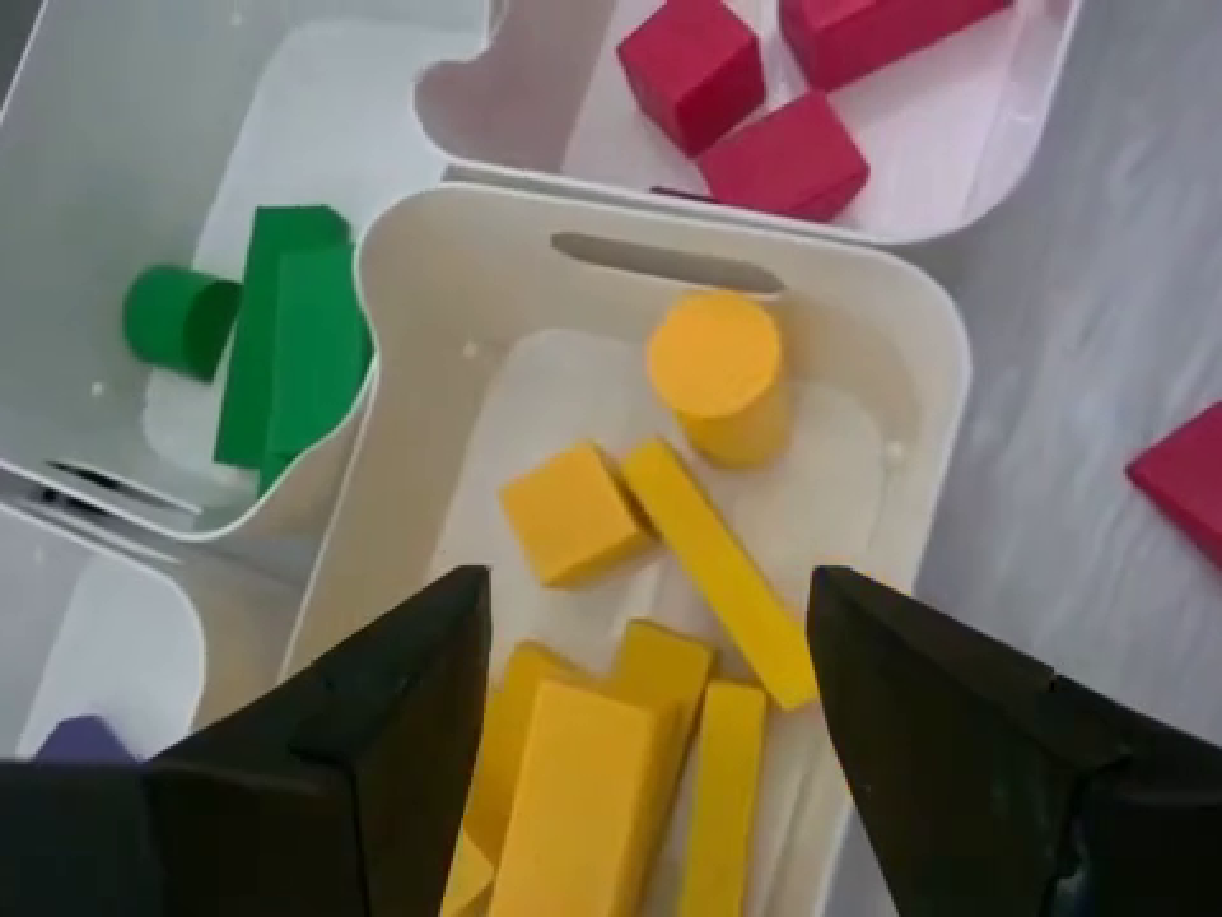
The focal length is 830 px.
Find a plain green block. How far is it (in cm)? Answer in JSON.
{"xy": [179, 309], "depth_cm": 28.5}
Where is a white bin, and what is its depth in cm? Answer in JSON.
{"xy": [525, 284], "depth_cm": 22.9}
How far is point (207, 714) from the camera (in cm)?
19.1
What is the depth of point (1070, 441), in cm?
21.5
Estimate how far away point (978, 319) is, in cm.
22.7
